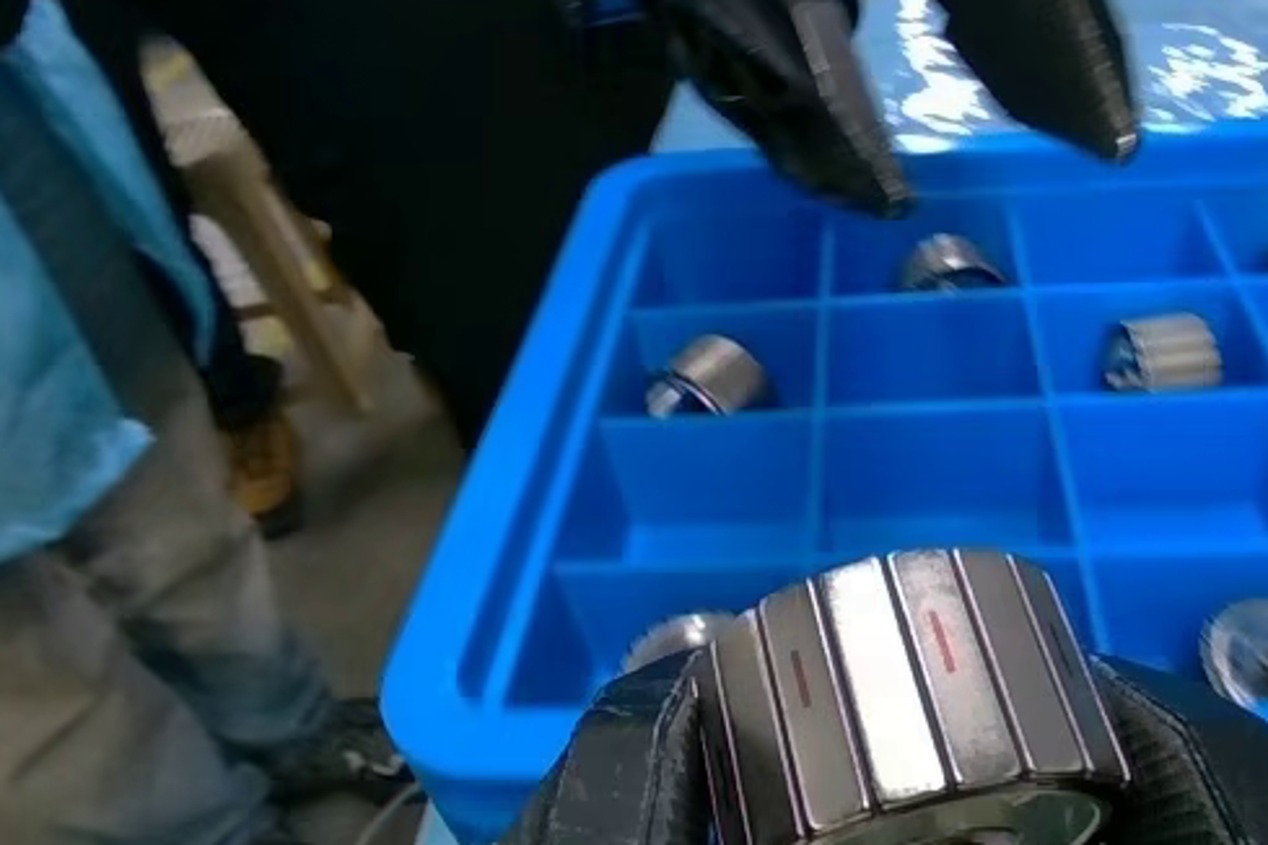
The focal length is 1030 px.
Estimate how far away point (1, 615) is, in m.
0.757
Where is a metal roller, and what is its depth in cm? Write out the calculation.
Position in the image: (906, 729)
Edges: (709, 769), (1102, 711)
Apparent size = √((1102 - 709)² + (769 - 711)²) = 397 px
Physical size ≈ 3.3 cm
Depth = focal length · physical size / apparent size = 1030 · 3.3 / 397 = 8.6 cm
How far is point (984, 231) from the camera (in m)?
0.303
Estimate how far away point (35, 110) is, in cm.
65.7
